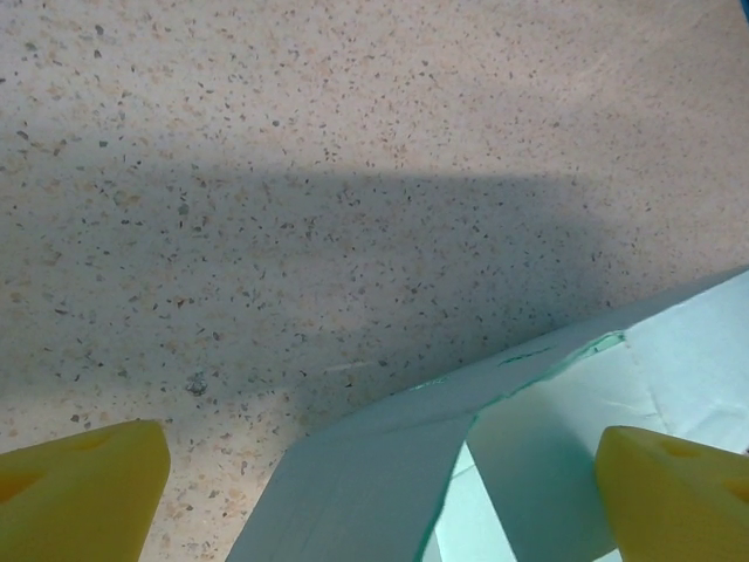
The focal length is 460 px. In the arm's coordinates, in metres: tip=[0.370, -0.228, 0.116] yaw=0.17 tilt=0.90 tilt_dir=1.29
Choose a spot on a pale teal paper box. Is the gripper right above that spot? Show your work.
Pale teal paper box: pixel (349, 502)
Going straight down, the gripper lands at: (380, 447)
Gap right in the picture ≈ -0.003 m
Gap up in the picture ≈ -0.011 m
Picture right, in the arm's axes = (cos(yaw), sin(yaw)) = (cos(0.17), sin(0.17)) = (0.986, 0.169)
Picture up, in the arm's axes = (-sin(yaw), cos(yaw)) = (-0.169, 0.986)
Move = gap right × picture right + gap up × picture up = -0.003 × (0.986, 0.169) + (-0.011) × (-0.169, 0.986) = (-0.001, -0.011) m
Goal = tip + move = (0.370, -0.228) + (-0.001, -0.011) = (0.369, -0.239) m
Length of the move = √((-0.001)² + (-0.011)²) = 0.011 m
Lined up (within 0.02 m)? 0.011 < 0.02, so yes
